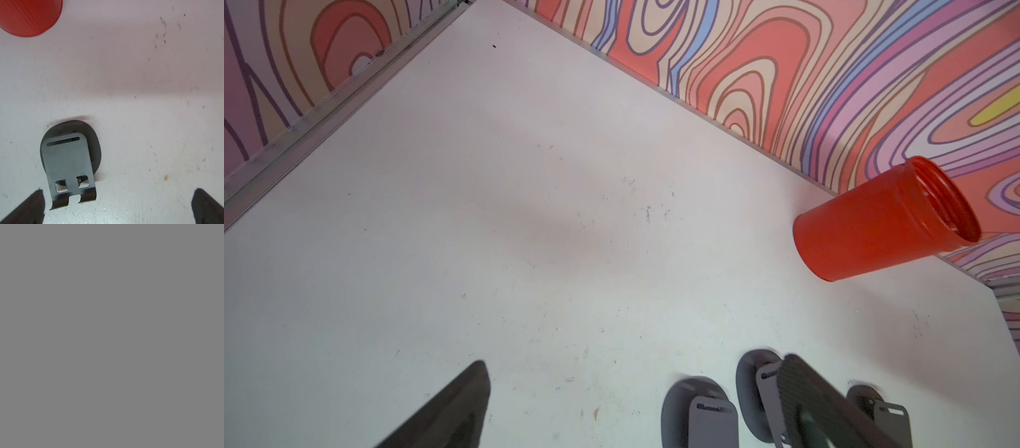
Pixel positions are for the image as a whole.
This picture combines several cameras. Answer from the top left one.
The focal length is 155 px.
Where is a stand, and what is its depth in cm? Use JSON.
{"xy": [70, 160], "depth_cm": 20.3}
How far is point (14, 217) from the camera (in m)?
0.072
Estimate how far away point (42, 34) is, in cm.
23.9
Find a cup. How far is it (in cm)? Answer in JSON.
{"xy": [21, 3], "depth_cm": 18.6}
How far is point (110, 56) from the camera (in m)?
0.244
